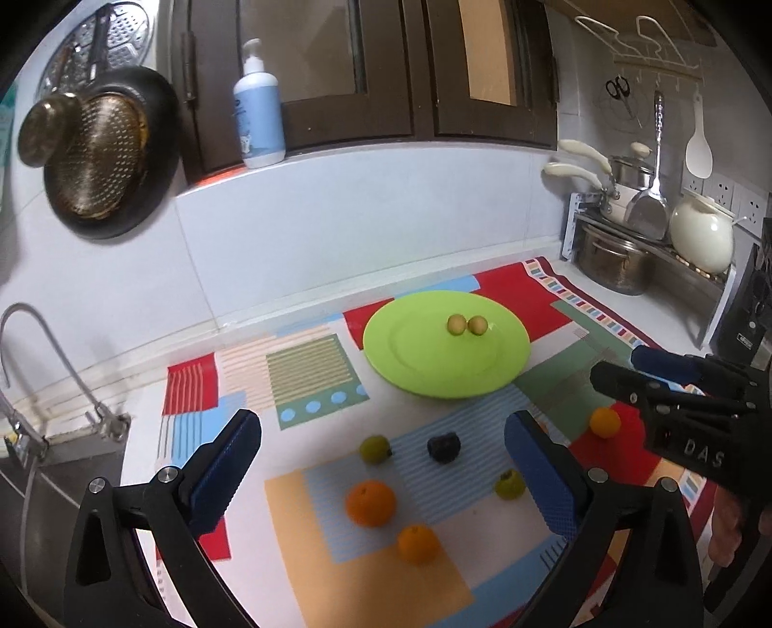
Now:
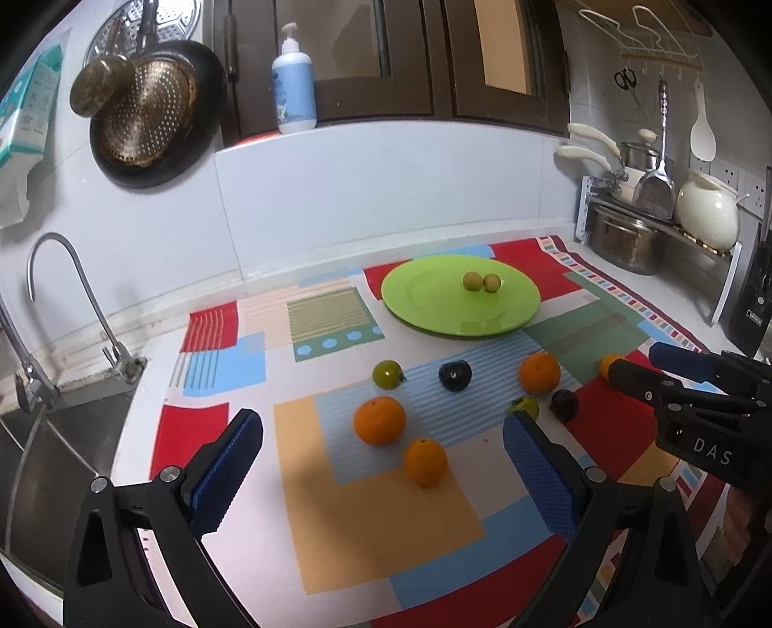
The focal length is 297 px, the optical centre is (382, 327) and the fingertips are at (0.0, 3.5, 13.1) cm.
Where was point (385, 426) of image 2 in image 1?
[377, 514]
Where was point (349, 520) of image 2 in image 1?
[349, 595]
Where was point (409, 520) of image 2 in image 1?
[405, 593]
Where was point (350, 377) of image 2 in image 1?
[337, 449]
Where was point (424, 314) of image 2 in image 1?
[409, 371]
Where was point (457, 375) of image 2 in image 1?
[445, 448]
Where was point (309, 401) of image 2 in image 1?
[298, 476]
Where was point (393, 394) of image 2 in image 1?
[382, 473]
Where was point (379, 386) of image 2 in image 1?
[366, 463]
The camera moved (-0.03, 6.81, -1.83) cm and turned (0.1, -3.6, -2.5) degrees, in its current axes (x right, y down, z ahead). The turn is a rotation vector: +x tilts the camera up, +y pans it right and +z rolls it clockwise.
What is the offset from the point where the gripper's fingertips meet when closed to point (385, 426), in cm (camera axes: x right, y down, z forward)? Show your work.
Same point in image 1: (377, 514)
Lens distortion: too large to triangulate
Depth by eye: about 21.1 cm
Right of the camera: about 0.2 cm
Down from the camera: about 7.3 cm
Offset = (right, down, depth) - fingertips = (0.2, 7.3, 21.1) - (0.0, 3.5, 13.1) = (0.2, 3.8, 8.0) cm
Between the fingers? no
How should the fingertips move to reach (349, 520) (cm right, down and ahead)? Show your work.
Same point in image 1: (349, 595)
Lens distortion: too large to triangulate
Depth by eye: about 17.5 cm
Right of the camera: about -2.3 cm
Down from the camera: about 13.5 cm
Offset = (right, down, depth) - fingertips = (-2.3, 13.5, 17.5) - (0.0, 3.5, 13.1) = (-2.3, 10.0, 4.4) cm
Between the fingers? no
